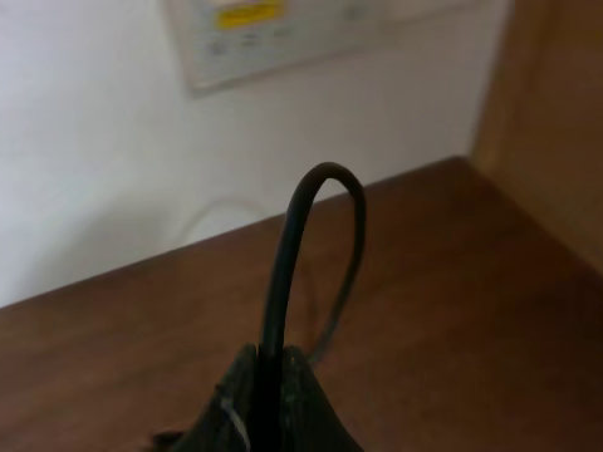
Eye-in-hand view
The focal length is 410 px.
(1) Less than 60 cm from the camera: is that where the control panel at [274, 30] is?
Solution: yes
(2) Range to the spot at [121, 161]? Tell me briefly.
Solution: Roughly 26.0 cm from the viewpoint.
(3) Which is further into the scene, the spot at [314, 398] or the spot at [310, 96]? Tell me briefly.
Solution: The spot at [310, 96] lies farther out.
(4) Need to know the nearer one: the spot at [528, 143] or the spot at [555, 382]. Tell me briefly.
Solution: I'd say the spot at [555, 382].
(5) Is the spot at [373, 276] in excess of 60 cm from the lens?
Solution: no
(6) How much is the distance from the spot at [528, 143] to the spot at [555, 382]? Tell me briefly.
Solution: They're about 18.4 cm apart.
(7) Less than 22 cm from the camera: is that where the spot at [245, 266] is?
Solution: no
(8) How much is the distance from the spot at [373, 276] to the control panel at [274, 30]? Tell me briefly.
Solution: About 18.3 cm.
